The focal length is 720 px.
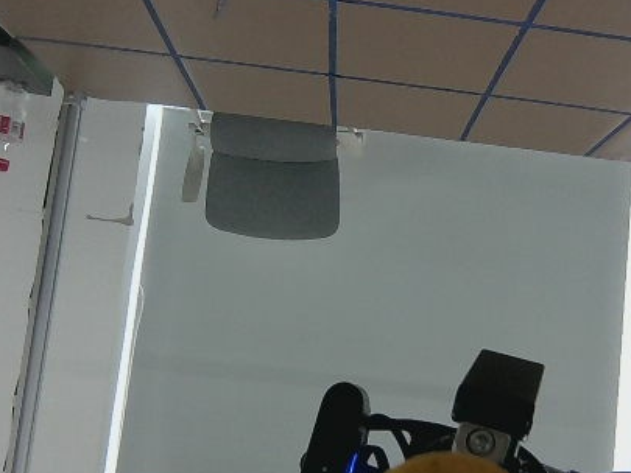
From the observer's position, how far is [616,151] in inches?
51.01

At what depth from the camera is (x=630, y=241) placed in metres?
2.368

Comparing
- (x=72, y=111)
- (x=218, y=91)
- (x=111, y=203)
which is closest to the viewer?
(x=218, y=91)

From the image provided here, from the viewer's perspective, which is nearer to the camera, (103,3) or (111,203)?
(103,3)

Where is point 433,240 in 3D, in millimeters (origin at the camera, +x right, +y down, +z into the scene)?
(396, 12, 2406)

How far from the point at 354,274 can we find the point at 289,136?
1.653ft

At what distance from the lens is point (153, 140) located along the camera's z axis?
2.491m

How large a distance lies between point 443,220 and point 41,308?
4.740 feet

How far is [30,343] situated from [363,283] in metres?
1.289

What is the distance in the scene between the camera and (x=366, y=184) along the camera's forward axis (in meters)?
2.440

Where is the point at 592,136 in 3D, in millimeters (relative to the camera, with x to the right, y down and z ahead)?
(483, -176, 1239)

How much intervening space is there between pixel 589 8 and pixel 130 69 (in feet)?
2.376

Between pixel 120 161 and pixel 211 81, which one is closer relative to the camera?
pixel 211 81

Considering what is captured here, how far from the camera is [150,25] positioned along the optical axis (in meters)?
1.046

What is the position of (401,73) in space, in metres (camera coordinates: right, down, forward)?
(0.128, -0.242, 1.090)

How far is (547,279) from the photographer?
2372mm

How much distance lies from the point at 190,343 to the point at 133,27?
59.44 inches

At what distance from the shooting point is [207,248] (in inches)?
96.28

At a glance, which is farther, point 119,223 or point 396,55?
point 119,223

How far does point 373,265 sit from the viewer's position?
240.7 centimetres

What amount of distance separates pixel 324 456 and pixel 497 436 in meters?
0.119

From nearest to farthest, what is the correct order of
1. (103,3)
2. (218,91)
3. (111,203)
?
(103,3) < (218,91) < (111,203)

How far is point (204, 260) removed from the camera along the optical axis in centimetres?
244.2
